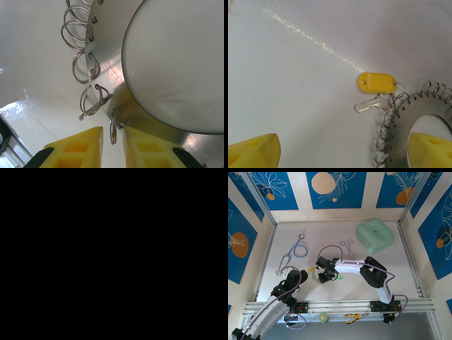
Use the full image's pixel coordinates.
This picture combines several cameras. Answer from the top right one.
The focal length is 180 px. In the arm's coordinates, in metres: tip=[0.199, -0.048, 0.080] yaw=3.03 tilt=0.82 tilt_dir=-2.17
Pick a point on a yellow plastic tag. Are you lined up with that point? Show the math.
Yellow plastic tag: at (377, 83)
Spot straight below the gripper: (306, 134)
Error right in the image ≈ 0.072 m
Error up in the image ≈ 0.049 m
Image right, in the arm's axes = (cos(yaw), sin(yaw)) = (cos(3.03), sin(3.03)) = (-0.994, 0.111)
Image up, in the arm's axes = (-sin(yaw), cos(yaw)) = (-0.111, -0.994)
Move = error right · image right + error up · image up = 0.072 · (-0.994, 0.111) + 0.049 · (-0.111, -0.994) = (-0.077, -0.041) m
Target = tip + move = (0.199, -0.048) + (-0.077, -0.041) = (0.122, -0.089) m
Length of the move = √((-0.077)² + (-0.041)²) = 0.087 m
Lined up (within 0.02 m)? 0.087 ≥ 0.02, so no
